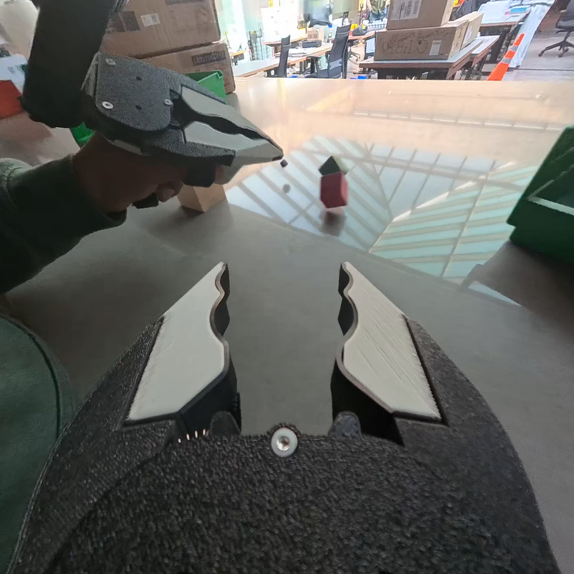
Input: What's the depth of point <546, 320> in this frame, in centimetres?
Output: 19.1 centimetres
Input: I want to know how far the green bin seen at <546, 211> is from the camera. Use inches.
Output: 8.1 inches
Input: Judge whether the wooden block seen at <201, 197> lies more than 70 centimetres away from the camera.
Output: no
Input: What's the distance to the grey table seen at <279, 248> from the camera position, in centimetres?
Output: 28.2 centimetres
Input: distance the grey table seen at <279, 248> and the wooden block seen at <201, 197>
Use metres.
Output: 0.150 metres
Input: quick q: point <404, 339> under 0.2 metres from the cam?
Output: yes
